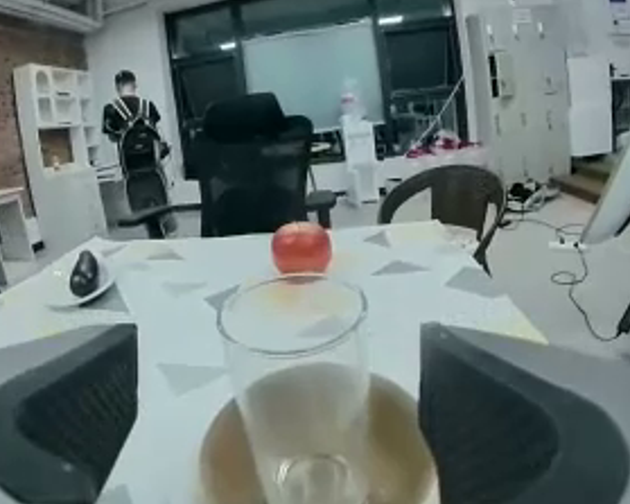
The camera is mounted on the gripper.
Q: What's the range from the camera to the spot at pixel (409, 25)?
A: approximately 3.327 m
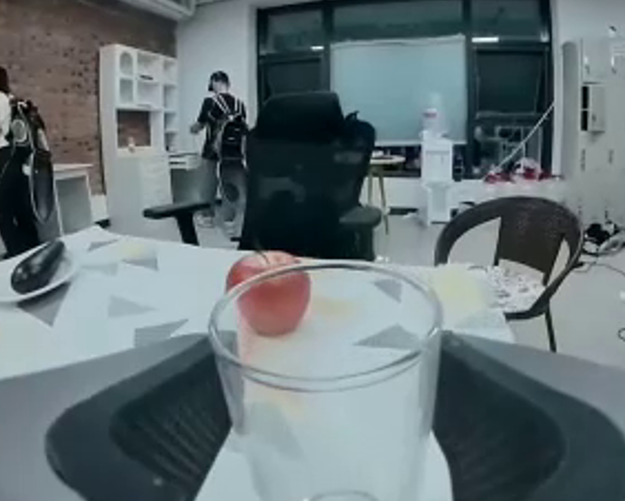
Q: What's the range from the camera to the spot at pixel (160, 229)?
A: approximately 3.205 m
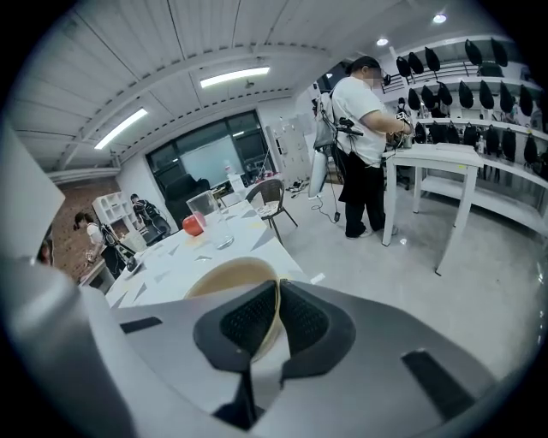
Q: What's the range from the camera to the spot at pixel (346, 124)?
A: approximately 0.625 m
